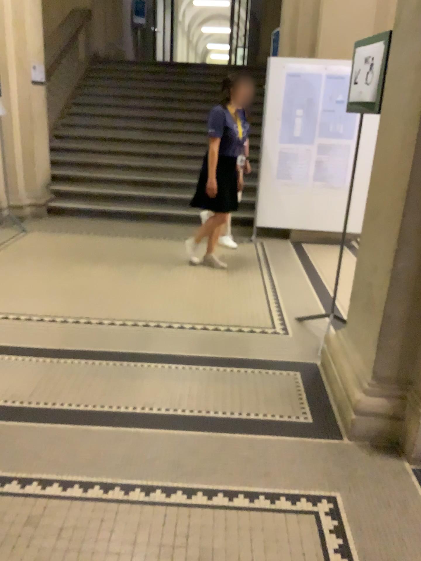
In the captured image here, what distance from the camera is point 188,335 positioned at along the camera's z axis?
3129 mm

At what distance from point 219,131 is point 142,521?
329 centimetres

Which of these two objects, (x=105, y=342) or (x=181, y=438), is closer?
(x=181, y=438)

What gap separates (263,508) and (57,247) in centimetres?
372

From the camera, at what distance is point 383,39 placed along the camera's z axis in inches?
95.6

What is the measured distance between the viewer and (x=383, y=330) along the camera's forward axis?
2084mm

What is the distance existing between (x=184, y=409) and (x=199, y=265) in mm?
2282

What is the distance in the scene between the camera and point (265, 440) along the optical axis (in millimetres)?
2152

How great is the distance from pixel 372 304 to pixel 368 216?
407mm

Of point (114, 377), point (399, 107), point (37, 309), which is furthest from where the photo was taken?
point (37, 309)

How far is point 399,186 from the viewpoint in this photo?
78.8 inches

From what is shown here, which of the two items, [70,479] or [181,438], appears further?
[181,438]

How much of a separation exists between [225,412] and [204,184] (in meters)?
2.40

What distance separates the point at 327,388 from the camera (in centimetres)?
255

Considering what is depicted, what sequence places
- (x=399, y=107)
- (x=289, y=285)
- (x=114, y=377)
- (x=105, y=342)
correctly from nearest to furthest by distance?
1. (x=399, y=107)
2. (x=114, y=377)
3. (x=105, y=342)
4. (x=289, y=285)

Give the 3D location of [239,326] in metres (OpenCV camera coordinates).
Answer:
(0.20, 0.36, 3.29)

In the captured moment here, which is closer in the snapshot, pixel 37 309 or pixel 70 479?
pixel 70 479

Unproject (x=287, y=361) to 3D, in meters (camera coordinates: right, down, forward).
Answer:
(0.47, 0.53, 2.84)

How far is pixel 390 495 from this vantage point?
1.87 metres

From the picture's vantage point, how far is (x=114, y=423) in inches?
87.4

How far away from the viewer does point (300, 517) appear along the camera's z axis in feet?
5.74

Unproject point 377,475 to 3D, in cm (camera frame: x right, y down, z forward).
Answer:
(70, 84, 197)

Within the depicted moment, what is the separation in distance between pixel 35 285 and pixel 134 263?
0.97 m
